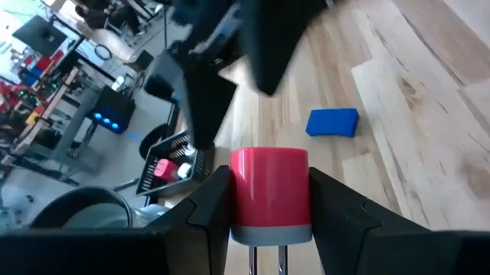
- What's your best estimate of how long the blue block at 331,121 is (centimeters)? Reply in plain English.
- 6.1 cm end to end.
